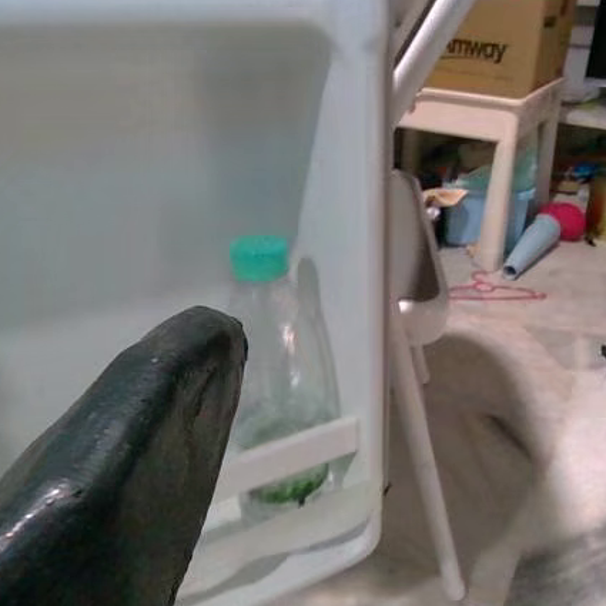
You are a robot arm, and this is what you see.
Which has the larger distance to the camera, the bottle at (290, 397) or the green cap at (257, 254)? the bottle
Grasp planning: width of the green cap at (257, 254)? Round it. 3 centimeters
